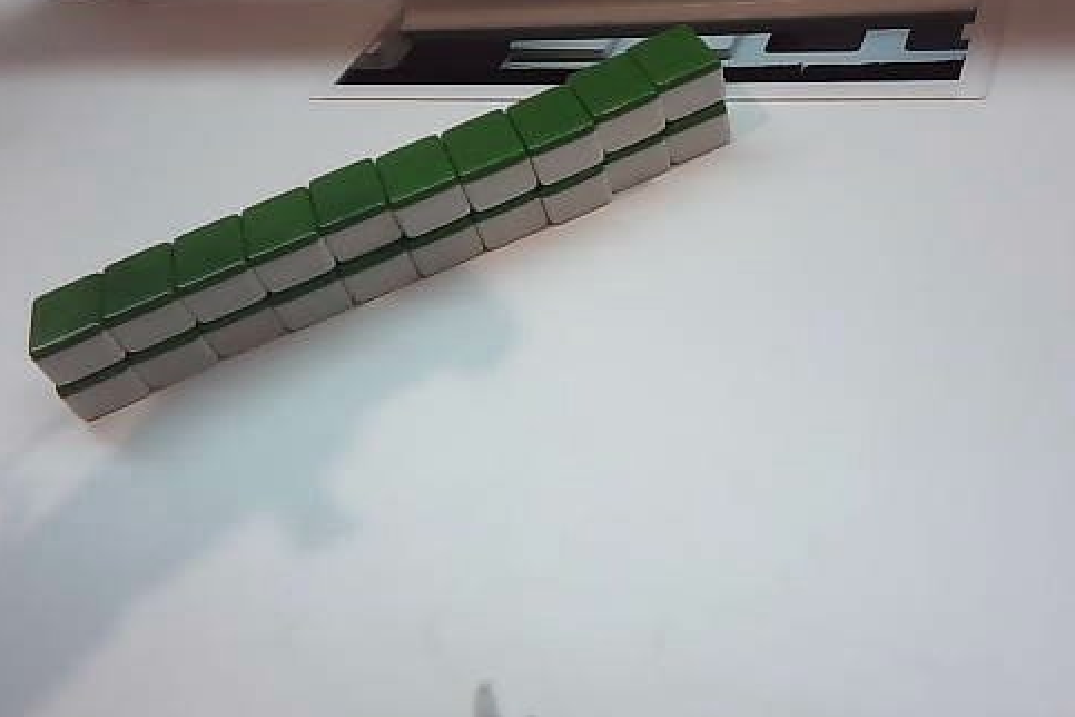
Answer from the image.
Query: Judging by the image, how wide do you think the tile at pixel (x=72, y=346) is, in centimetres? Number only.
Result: 3.3
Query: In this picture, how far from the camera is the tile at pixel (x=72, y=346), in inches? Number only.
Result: 17.2
